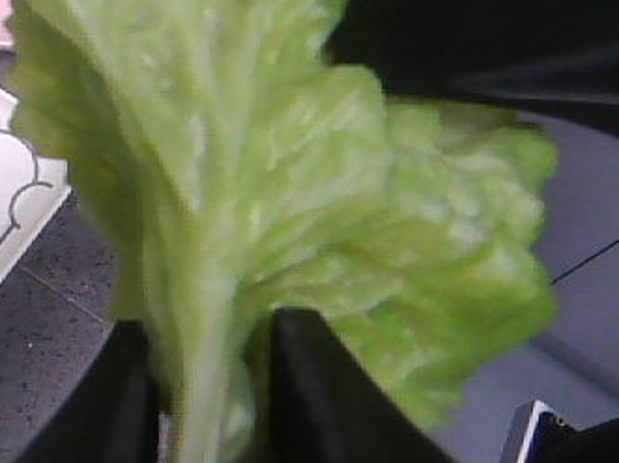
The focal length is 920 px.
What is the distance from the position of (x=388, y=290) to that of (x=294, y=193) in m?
0.025

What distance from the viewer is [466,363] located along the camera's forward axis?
146 millimetres

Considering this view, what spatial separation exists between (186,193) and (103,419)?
29mm

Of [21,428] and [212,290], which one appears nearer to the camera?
[212,290]

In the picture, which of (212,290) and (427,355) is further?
(427,355)

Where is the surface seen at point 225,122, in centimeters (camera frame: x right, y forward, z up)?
(-1.0, 11.0, 1.3)

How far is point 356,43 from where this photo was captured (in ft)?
0.420

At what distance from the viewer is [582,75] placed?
0.153m

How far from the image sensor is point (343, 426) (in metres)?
0.090

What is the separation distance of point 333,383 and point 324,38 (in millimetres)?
49

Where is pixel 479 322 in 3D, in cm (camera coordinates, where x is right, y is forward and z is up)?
(2.5, 14.3, -1.3)

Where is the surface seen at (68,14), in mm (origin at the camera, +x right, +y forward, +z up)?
(-28, 104, 25)

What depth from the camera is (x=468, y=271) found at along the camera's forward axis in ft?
0.448

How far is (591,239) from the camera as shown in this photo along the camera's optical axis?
132.8 centimetres

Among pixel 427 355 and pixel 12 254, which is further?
pixel 12 254

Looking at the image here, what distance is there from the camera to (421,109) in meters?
0.145

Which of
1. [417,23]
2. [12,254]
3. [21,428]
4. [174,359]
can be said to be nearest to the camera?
[174,359]

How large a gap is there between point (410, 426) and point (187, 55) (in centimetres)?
5.0

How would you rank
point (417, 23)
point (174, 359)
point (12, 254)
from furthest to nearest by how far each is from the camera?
point (12, 254) > point (417, 23) > point (174, 359)

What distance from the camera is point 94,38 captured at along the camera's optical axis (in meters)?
0.105

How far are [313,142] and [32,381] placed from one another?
0.363 meters

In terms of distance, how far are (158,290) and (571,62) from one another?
8.2cm

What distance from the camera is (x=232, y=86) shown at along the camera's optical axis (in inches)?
4.40
